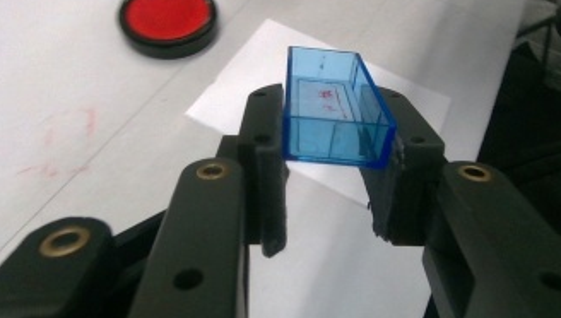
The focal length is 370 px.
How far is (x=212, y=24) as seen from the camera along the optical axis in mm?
261

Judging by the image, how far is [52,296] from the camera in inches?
2.03

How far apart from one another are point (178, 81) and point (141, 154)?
0.058 metres

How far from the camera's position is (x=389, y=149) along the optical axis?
8.9 cm

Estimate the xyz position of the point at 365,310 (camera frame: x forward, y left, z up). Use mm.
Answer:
(185, -43, -76)

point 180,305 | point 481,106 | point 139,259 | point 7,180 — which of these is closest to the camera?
point 180,305

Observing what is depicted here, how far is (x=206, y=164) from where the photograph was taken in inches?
3.21

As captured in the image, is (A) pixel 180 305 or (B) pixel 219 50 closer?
(A) pixel 180 305

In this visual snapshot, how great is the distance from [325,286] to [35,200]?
16.1 centimetres

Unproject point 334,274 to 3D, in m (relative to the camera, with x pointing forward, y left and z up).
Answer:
(0.193, -0.028, -0.060)

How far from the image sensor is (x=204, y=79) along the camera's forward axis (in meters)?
0.251

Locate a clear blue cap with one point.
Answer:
(332, 108)

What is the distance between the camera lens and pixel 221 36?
0.271 meters

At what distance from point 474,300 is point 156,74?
23.6 centimetres

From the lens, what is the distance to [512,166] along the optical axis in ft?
0.785

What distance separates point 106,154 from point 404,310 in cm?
18.5

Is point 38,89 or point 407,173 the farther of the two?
point 38,89

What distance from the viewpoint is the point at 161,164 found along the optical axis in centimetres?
21.8
